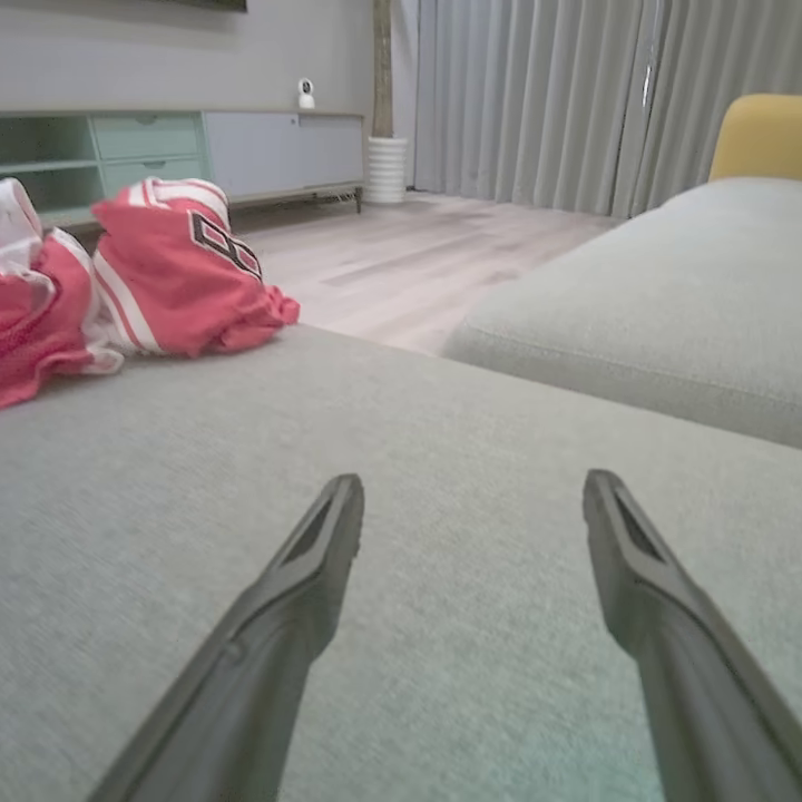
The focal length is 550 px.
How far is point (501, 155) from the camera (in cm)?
365.3
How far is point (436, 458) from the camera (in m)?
0.251
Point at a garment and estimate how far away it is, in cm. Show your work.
Location: (193, 304)
Opposite edges: (99, 287), (250, 250)
Apparent span = sqrt((250 - 99)^2 + (287 - 250)^2) = 155 px
True span ≈ 9.6 cm
Distance from the camera = focal length * true span / apparent span = 550 * 9.6 / 155 = 34.1 cm
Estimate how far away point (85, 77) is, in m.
2.017
